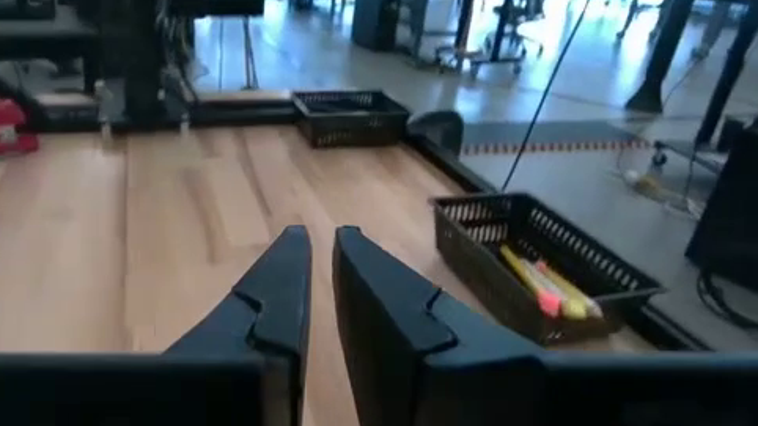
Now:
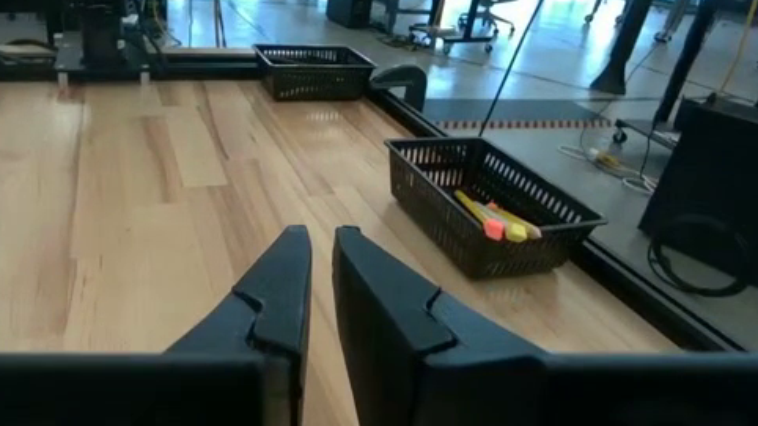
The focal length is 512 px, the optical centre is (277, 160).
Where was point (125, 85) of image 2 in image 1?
[165, 134]
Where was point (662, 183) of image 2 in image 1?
[710, 209]
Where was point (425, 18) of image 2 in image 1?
[451, 39]
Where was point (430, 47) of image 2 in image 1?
[457, 70]
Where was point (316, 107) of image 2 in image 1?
[354, 154]
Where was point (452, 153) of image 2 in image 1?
[496, 208]
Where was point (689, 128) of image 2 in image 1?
[737, 155]
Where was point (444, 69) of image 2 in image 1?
[471, 91]
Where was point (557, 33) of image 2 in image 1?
[587, 51]
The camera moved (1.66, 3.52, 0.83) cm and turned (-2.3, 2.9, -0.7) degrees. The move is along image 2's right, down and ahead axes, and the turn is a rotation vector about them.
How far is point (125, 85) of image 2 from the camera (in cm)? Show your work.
Same point in image 1: (165, 134)
Lens distortion: small
Without the rotation = (165, 134) rotated by (2.3, -2.9, 0.7) degrees = (138, 111)
Disparity in y = 111 - 85 = 26 px
Pixels from centre = 111 - 160 = -49 px
Depth = (focal length · move down - pixels from centre · move ahead) / disparity = (512 · 3.52 - (-49) · 0.83) / 26 = (1802.24 - (-40.67)) / 26 = 1842.91 / 26 = 70.9 cm
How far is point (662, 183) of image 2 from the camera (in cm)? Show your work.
Same point in image 1: (710, 209)
Lens distortion: small
Without the rotation = (710, 209) rotated by (2.3, -2.9, 0.7) degrees = (666, 192)
Disparity in y = 192 - 183 = 9 px, too small to triangulate
Depth ≈ 191.1 cm
